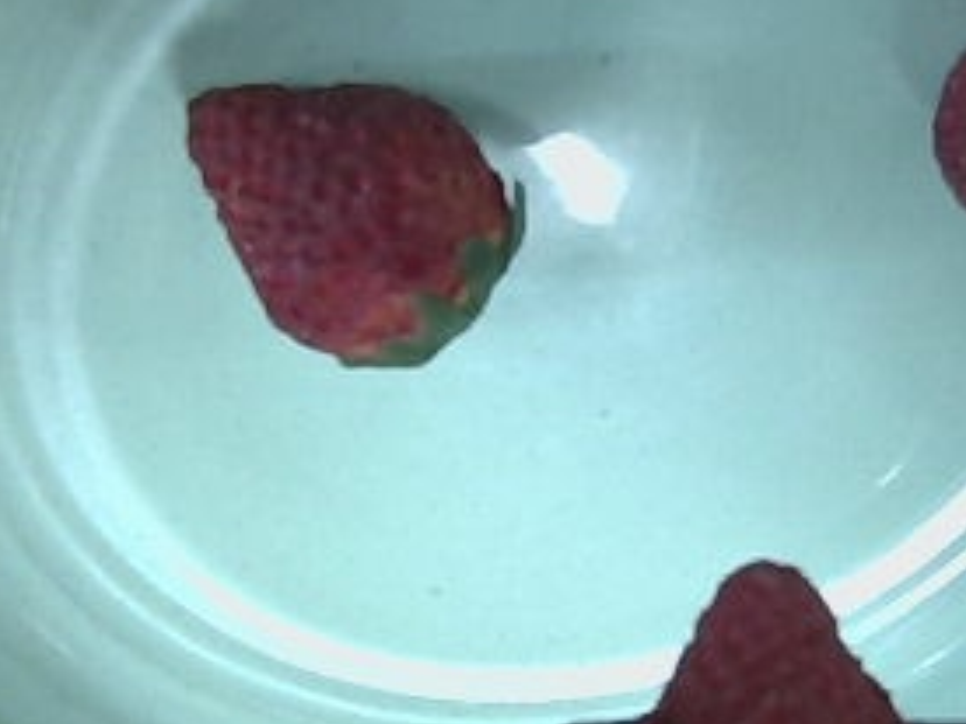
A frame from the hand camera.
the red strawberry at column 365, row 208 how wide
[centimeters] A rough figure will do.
3 cm
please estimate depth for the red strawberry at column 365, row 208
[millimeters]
176 mm
